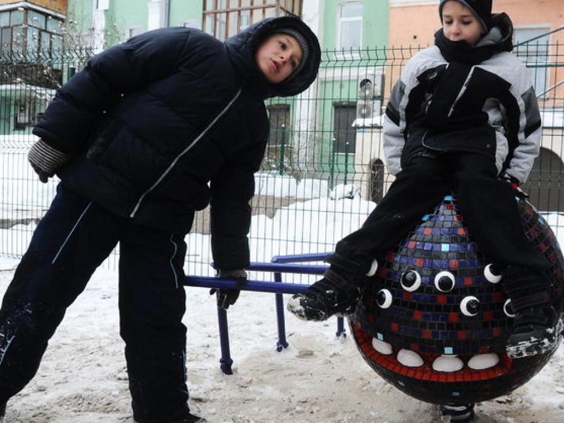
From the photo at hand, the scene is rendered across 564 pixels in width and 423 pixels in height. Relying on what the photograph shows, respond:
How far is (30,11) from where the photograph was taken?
86.7 feet

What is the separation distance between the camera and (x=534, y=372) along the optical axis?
2550 mm

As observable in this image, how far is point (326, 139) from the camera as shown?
7.22 m

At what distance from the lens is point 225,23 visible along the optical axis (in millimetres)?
23052

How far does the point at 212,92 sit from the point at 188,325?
2.72 m

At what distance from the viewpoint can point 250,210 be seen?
333 cm

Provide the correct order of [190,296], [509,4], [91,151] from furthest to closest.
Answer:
[509,4], [190,296], [91,151]

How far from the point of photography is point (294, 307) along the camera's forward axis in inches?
98.8

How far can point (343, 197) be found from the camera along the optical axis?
280 inches

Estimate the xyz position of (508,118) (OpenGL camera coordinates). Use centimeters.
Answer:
(98, 40, -264)

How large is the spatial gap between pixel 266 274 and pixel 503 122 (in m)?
4.99

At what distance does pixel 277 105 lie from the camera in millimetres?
8189

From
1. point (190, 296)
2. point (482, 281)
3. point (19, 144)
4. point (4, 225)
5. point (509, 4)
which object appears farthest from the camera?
point (509, 4)

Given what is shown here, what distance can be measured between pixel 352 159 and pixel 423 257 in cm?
559

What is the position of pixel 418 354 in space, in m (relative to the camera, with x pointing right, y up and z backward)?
(0.54, -0.57, -2.42)

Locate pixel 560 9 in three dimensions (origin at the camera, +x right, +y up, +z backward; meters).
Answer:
(7.83, 5.69, -17.25)

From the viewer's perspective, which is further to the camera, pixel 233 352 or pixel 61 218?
pixel 233 352

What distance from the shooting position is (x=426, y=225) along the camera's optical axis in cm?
249

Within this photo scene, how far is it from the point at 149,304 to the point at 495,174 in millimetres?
1675

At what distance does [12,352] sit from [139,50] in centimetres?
148

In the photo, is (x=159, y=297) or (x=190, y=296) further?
(x=190, y=296)

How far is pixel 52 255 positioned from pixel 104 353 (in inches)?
65.3

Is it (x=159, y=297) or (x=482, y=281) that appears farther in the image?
(x=159, y=297)
